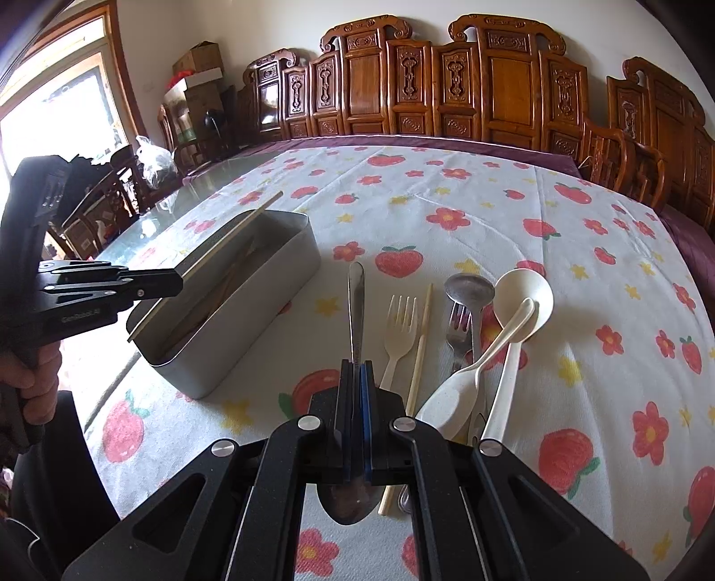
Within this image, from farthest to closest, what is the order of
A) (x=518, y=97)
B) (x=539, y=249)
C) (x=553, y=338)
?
(x=518, y=97), (x=539, y=249), (x=553, y=338)

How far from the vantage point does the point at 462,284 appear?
224 millimetres

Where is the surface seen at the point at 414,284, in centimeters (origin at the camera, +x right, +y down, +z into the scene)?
(5.6, -1.6, 25.7)

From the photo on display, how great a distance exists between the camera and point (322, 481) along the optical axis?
0.220ft

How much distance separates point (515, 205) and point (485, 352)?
266 mm

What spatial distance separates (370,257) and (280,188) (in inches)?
12.56

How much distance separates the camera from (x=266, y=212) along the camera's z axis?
0.31m

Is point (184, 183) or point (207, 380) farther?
point (184, 183)

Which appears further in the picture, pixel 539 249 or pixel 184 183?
pixel 184 183

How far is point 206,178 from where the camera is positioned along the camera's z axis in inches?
30.34

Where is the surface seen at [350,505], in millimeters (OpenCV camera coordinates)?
(-2, 83, 90)

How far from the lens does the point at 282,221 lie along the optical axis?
0.30 metres

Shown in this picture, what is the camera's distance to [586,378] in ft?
0.51

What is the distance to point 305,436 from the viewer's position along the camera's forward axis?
0.07 m

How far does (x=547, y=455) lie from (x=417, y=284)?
0.616 ft

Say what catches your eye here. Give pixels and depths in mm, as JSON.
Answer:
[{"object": "tray", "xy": [268, 308], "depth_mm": 243}, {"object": "bench", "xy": [510, 93], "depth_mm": 758}, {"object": "cream ladle-shaped spoon", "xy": [527, 303], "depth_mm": 203}, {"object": "metal fork", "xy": [458, 330], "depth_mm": 210}, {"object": "cream plastic fork", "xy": [399, 330], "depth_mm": 223}, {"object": "metal spoon", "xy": [356, 313], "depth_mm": 152}]

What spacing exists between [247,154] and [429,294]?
160.6 cm

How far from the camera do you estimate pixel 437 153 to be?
523 millimetres
